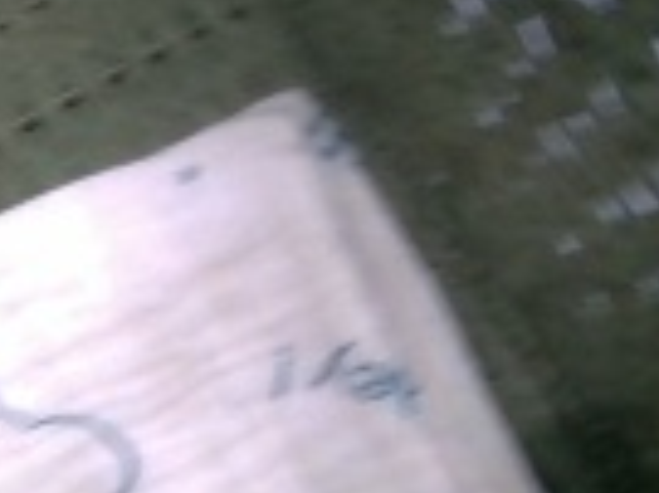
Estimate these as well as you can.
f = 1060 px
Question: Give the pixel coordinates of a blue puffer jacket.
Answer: No blue puffer jacket in view, so I can't say.

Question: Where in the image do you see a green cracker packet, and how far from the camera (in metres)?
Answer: This photo doesn't show any green cracker packet.

